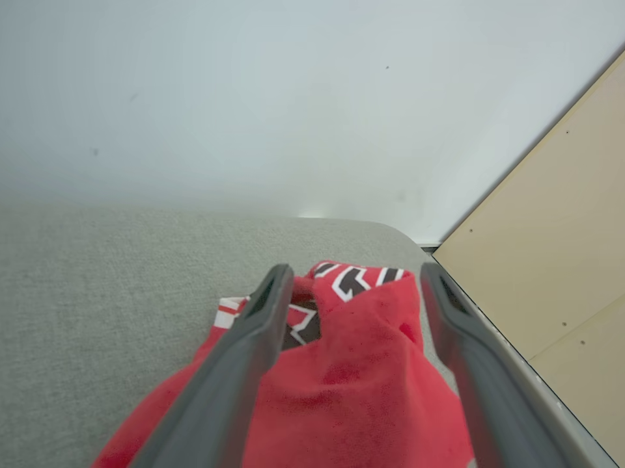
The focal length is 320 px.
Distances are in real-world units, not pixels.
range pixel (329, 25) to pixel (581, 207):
94.1 cm.
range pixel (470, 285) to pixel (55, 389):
124.0 cm.
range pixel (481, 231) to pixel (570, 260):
29.1 cm.
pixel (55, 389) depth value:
18.0 cm.
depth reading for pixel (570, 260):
92.7 cm.
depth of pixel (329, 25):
45.7 cm.
